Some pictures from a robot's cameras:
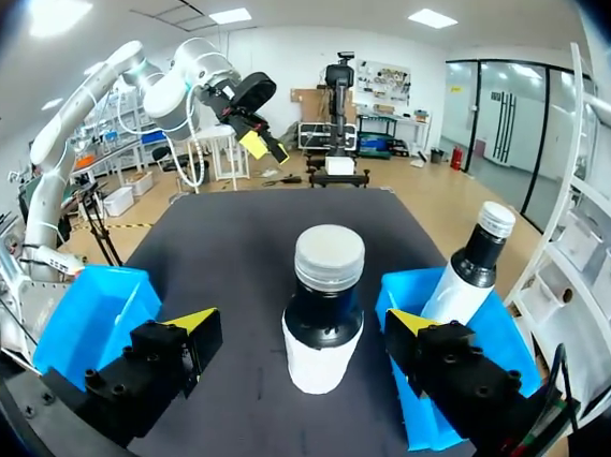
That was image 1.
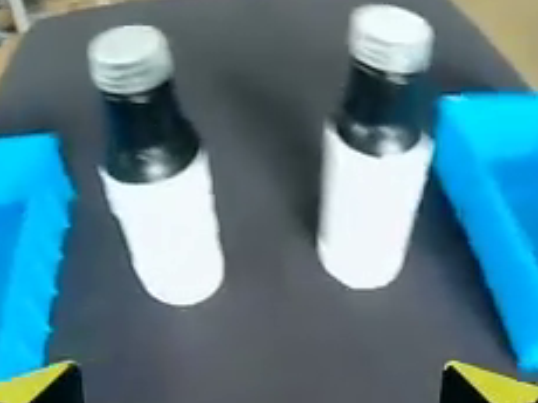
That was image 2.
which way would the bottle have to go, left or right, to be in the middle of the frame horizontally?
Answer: right
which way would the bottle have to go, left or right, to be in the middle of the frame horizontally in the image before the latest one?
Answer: left
